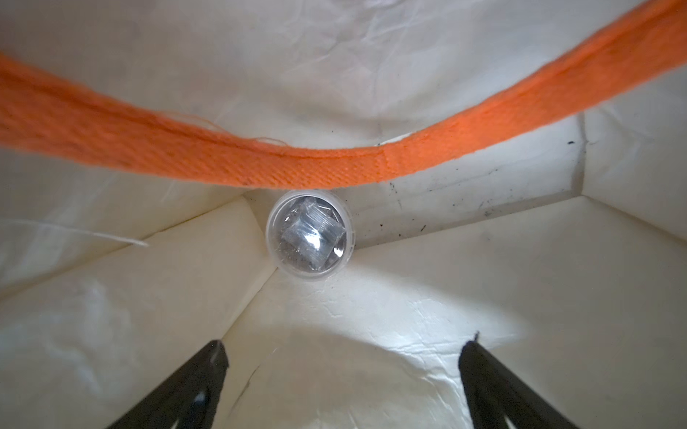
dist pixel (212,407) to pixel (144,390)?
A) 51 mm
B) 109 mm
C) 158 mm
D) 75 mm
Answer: D
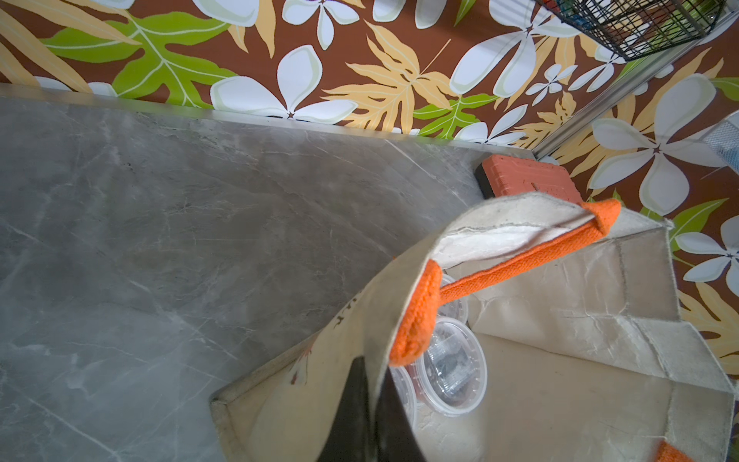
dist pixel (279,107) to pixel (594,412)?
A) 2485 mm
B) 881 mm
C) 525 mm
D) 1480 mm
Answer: C
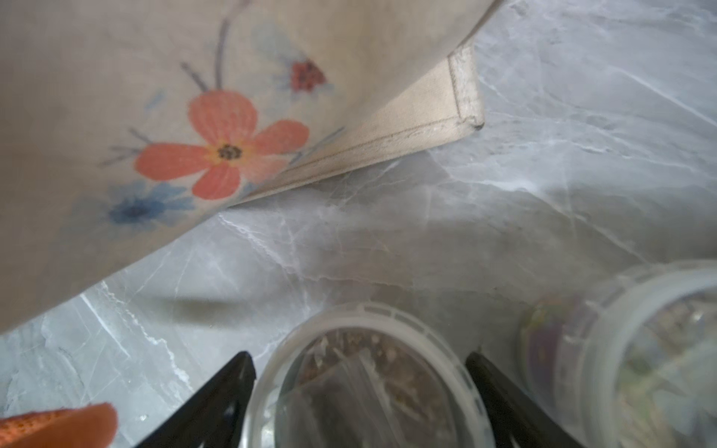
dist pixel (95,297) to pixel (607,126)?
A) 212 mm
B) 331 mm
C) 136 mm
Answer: B
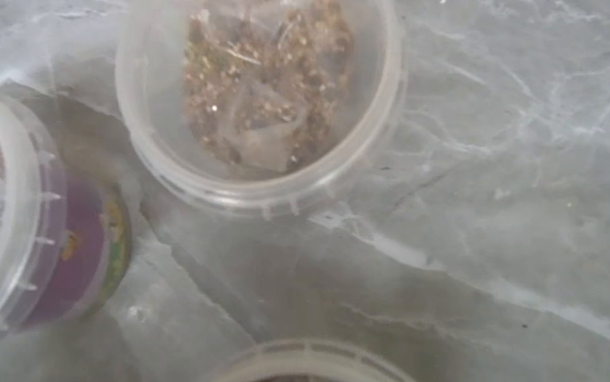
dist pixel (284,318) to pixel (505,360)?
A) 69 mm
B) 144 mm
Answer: A
